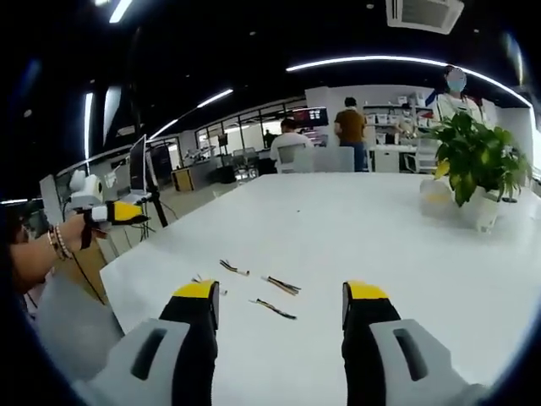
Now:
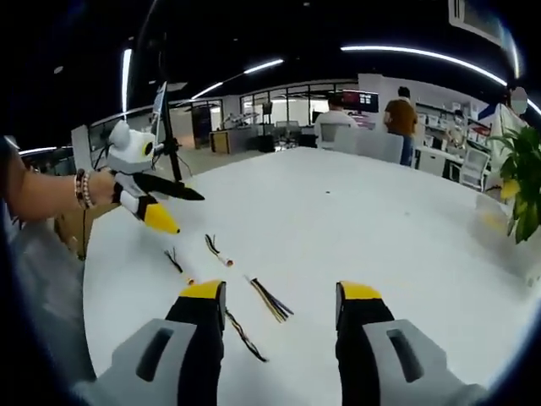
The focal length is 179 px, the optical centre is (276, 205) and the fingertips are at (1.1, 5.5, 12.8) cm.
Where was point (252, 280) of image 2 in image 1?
[268, 278]
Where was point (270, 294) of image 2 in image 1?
[284, 283]
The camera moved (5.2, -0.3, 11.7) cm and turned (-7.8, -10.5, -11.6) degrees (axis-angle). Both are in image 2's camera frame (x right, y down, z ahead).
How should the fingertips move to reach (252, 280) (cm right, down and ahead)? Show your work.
Same point in image 1: (268, 278)
Lens distortion: small
Corrected for the turn = (268, 278) rotated by (7.8, 10.5, 11.6) degrees = (289, 251)
Disparity in x = 289 − 252 = 37 px
Pixels from centre = 289 − 276 = 13 px
Depth = (focal length × move right − pixels from centre × move ahead) / disparity = (179 × 5.2 − 13 × 11.7) / 37 = (930.8 − 152.1) / 37 = 778.7 / 37 = 21.0 cm
Right of the camera ≈ -3.0 cm
Down from the camera ≈ 9.4 cm
Offset = (right, down, depth) − fingertips = (-3.0, 9.4, 21.0) − (1.1, 5.5, 12.8) = (-4.1, 3.9, 8.2) cm
Between the fingers? no
